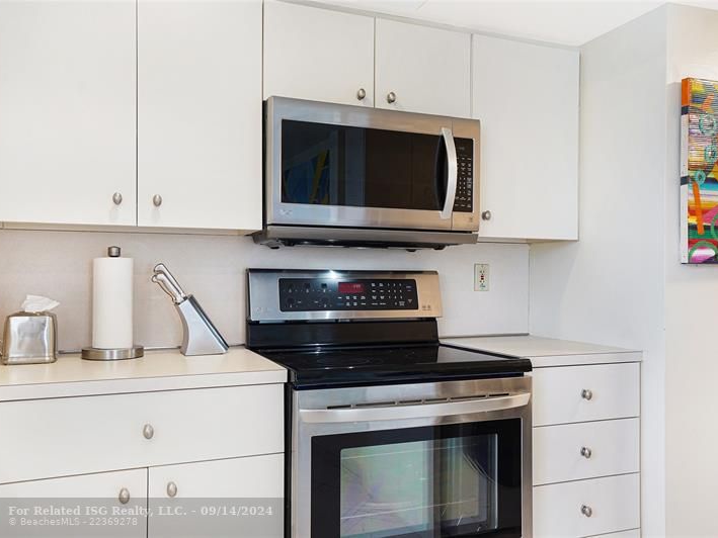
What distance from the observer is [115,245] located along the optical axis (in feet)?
6.74

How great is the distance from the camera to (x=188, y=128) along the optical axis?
1.88m

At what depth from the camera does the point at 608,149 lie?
2297 mm

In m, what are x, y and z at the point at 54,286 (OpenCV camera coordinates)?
(-0.96, 0.06, 2.00)

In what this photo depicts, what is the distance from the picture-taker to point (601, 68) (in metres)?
2.34

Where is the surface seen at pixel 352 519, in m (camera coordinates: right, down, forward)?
(-0.02, 0.68, 1.73)

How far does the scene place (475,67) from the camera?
2265 millimetres

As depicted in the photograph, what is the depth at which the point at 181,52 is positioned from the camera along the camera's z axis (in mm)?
1877

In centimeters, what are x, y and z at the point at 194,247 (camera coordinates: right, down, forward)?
(-56, -7, 216)

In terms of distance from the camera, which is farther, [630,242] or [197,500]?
[630,242]

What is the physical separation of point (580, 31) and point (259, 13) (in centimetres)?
116

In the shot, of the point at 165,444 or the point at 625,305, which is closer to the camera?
the point at 165,444

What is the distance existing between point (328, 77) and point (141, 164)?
662 mm

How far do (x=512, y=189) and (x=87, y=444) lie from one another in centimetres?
162

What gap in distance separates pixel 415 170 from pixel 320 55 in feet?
1.59

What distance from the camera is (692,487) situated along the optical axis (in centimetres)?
206

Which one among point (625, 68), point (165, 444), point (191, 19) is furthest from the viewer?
point (625, 68)

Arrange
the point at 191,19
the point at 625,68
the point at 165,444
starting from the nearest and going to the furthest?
the point at 165,444 < the point at 191,19 < the point at 625,68

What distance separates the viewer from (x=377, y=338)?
2309 mm

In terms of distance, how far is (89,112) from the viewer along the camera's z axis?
1.78 metres

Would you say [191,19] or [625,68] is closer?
[191,19]

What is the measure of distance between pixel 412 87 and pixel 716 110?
0.99 meters

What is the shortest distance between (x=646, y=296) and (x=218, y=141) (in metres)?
1.47
